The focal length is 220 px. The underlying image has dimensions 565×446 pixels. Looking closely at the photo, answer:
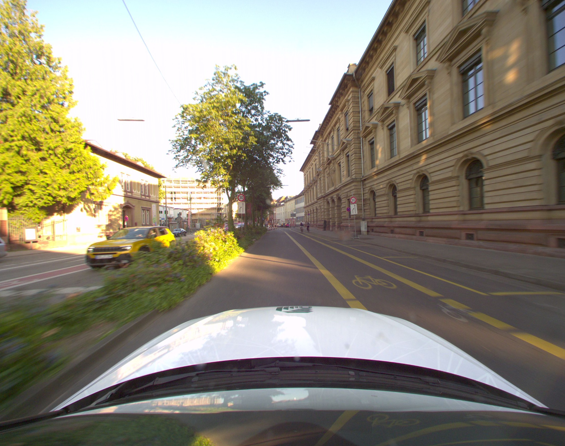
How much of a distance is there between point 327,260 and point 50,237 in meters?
27.4

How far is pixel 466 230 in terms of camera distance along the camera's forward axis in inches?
415

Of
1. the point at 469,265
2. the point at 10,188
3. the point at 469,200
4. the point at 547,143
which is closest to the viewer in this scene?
the point at 469,265

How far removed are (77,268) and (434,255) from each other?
14.2 meters

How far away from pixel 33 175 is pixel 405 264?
25.6 meters

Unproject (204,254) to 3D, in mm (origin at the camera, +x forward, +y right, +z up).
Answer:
(6887, -2385, -971)

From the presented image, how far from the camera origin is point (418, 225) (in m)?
13.9

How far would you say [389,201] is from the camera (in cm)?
1797

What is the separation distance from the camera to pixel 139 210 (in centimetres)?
3308

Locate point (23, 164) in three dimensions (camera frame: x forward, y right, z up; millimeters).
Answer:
(16900, -18861, 4199)

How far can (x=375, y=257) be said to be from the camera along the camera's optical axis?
30.4 feet

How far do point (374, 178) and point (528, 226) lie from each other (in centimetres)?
1292

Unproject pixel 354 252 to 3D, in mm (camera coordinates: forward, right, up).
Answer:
(10701, 3590, -1443)

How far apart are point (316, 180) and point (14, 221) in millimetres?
39498

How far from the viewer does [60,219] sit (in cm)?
2225

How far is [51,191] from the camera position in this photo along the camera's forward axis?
58.5ft

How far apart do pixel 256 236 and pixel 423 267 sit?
14750 millimetres

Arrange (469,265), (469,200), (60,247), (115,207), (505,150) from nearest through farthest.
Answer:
(469,265)
(505,150)
(469,200)
(60,247)
(115,207)

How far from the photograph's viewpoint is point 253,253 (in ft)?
37.3

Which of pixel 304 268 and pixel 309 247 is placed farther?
pixel 309 247

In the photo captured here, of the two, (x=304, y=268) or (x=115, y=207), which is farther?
(x=115, y=207)

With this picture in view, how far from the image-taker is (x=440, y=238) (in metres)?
12.1
